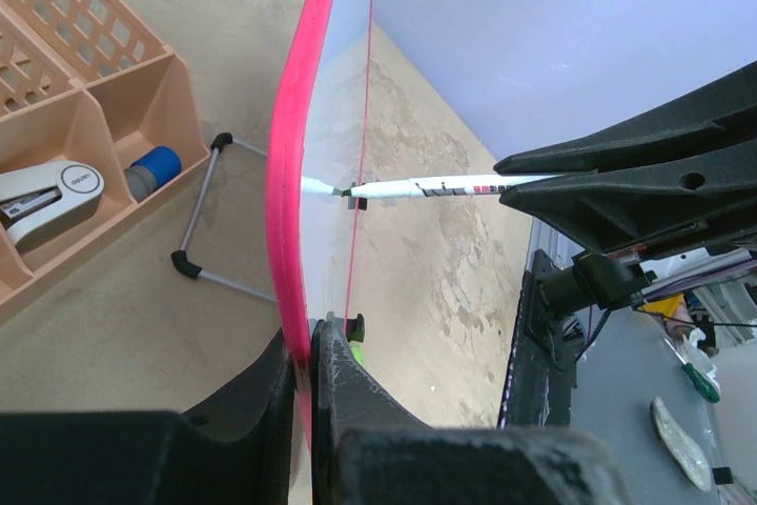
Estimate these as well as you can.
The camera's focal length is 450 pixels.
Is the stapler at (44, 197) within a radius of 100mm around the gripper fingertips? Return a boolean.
False
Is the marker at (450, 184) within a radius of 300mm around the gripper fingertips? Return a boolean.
True
